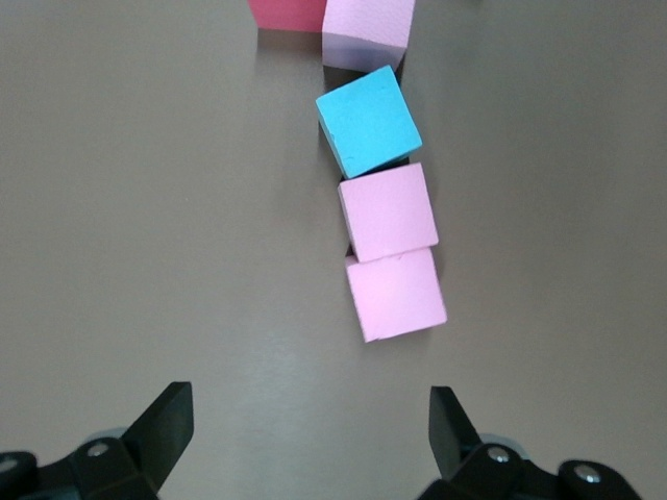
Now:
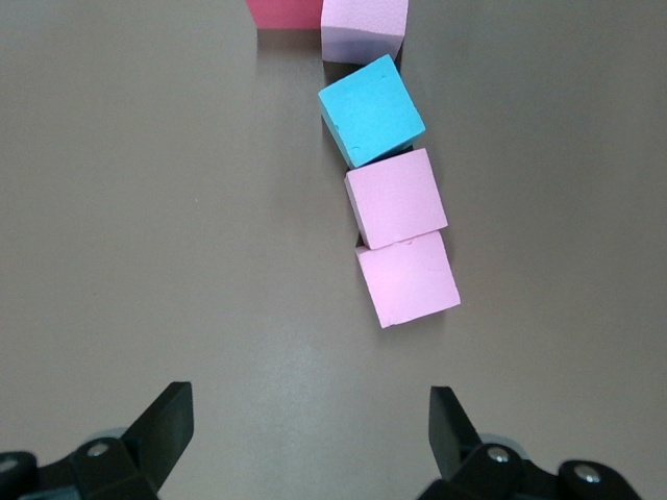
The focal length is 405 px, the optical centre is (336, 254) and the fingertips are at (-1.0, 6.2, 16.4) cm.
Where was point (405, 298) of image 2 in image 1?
[391, 314]
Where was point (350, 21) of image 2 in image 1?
[352, 29]
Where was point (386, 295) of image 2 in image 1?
[371, 309]
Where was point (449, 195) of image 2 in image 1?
[442, 209]
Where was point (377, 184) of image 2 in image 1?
[370, 197]
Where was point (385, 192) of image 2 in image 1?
[377, 205]
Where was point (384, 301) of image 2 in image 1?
[369, 315]
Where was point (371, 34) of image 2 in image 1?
[373, 44]
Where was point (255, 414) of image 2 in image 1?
[234, 418]
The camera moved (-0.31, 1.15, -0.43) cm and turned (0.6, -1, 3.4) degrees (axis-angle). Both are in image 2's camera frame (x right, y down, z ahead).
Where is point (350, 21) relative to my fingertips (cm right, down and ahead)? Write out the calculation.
Same point in image 1: (352, 29)
Lens distortion: small
With the camera's turn undone = (352, 29) rotated by (-0.6, 1, -3.4) degrees = (346, 34)
Parallax in y = 34 - 21 = 13 px
Pixels from centre = 34 - 254 = -220 px
Depth = (focal length · move down - pixels from centre · move ahead) / parallax = (405 · 1.15 - (-220) · (-0.43)) / 13 = (465.75 - 94.6) / 13 = 371.15 / 13 = 28.5 cm
Right of the camera ≈ 1.0 cm
Down from the camera ≈ -16.6 cm
From the fingertips = (right, down, depth) - fingertips = (1.0, -16.6, 28.5) - (-1.0, 6.2, 16.4) = (2.0, -22.8, 12.1) cm
Would the fingertips close on that exact spot? no
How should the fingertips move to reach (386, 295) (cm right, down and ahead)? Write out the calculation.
Same point in image 1: (371, 309)
Lens distortion: small
With the camera's turn undone = (371, 309) rotated by (-0.6, 1, -3.4) degrees = (382, 311)
Parallax in y = 311 - 295 = 16 px
Pixels from centre = 311 - 254 = 57 px
Depth = (focal length · move down - pixels from centre · move ahead) / parallax = (405 · 1.15 - 57 · (-0.43)) / 16 = (465.75 - (-24.51)) / 16 = 490.26 / 16 = 30.6 cm
Right of the camera = (x - centre x) · depth / focal length = (386 - 336) · 30.6 / 405 = 3.8 cm
Down from the camera = (y - centre y) · depth / focal length = (295 - 254) · 30.6 / 405 = 3.1 cm
From the fingertips = (right, down, depth) - fingertips = (3.8, 3.1, 30.6) - (-1.0, 6.2, 16.4) = (4.8, -3.1, 14.2) cm
Would the fingertips close on that exact spot? no
